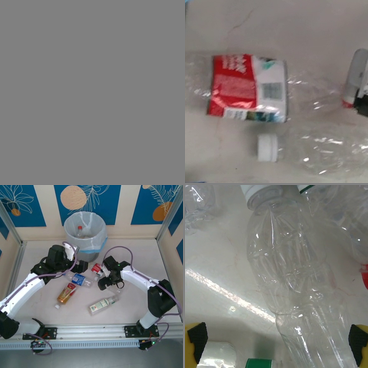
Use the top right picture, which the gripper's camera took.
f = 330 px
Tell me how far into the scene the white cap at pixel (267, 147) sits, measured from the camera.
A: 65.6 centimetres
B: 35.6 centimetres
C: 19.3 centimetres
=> B
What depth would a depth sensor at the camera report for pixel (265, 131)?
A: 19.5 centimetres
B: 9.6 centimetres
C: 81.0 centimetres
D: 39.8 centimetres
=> D
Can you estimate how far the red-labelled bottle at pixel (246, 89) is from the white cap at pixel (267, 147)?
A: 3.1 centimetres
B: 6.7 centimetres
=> B
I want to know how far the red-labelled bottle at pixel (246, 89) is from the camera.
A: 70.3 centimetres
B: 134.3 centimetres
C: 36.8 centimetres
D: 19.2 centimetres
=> C
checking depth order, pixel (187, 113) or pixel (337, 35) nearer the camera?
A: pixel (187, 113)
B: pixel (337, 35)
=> A
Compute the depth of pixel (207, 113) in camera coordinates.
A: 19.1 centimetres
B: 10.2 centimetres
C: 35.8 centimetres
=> C
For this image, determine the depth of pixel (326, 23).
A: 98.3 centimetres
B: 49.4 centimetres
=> B
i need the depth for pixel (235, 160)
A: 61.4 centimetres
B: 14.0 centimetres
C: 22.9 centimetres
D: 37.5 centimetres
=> D
